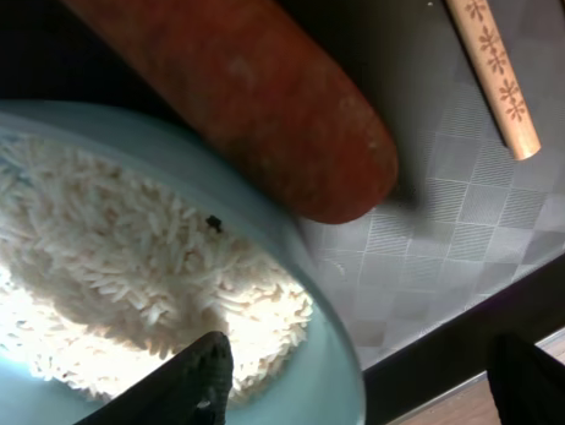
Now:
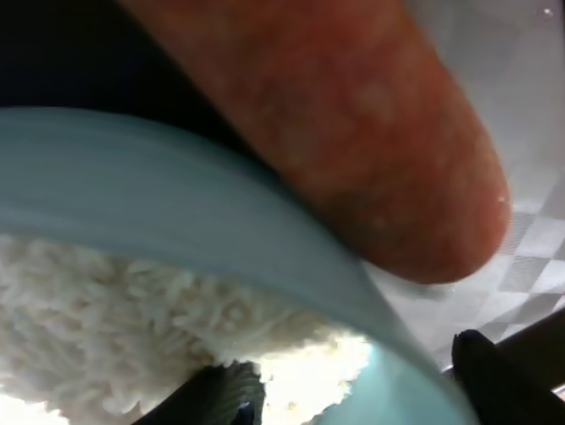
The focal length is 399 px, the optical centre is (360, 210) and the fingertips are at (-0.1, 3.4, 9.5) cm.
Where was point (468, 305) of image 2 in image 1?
[425, 272]
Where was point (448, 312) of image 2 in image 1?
[406, 280]
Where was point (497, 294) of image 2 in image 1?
[450, 262]
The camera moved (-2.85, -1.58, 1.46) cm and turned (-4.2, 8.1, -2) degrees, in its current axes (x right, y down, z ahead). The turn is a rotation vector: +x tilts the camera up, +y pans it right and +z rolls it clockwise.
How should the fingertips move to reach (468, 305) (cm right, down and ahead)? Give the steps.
In image 1: (425, 272)
Lens distortion: small
Corrected for the turn = (425, 272) rotated by (4.2, -8.1, 2) degrees = (366, 243)
Disparity in x = 366 - 468 = -102 px
Pixels from centre = 366 - 360 = 6 px
Depth = (focal length * move right - pixels from centre * move ahead) / disparity = (399 * (-2.85) - 6 * 1.46) / (-102) = (-1137.15 - 8.76) / (-102) = -1145.91 / (-102) = 11.2 cm
Right of the camera = (x - centre x) * depth / focal length = (468 - 360) * 11.2 / 399 = 3.0 cm
Down from the camera = (y - centre y) * depth / focal length = (305 - 210) * 11.2 / 399 = 2.7 cm
Offset = (right, down, depth) - fingertips = (3.0, 2.7, 11.2) - (-0.1, 3.4, 9.5) = (3.1, -0.7, 1.7) cm
Would the fingertips close on that exact spot? no
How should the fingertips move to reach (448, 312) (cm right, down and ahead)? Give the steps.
In image 1: (406, 280)
Lens distortion: small
Corrected for the turn = (406, 280) rotated by (4.2, -8.1, 2) degrees = (347, 250)
Disparity in x = 347 - 448 = -101 px
Pixels from centre = 347 - 360 = -13 px
Depth = (focal length * move right - pixels from centre * move ahead) / disparity = (399 * (-2.85) - (-13) * 1.46) / (-101) = (-1137.15 - (-18.98)) / (-101) = -1118.17 / (-101) = 11.1 cm
Right of the camera = (x - centre x) * depth / focal length = (448 - 360) * 11.1 / 399 = 2.4 cm
Down from the camera = (y - centre y) * depth / focal length = (312 - 210) * 11.1 / 399 = 2.8 cm
Offset = (right, down, depth) - fingertips = (2.4, 2.8, 11.1) - (-0.1, 3.4, 9.5) = (2.5, -0.6, 1.6) cm
Would the fingertips close on that exact spot? no
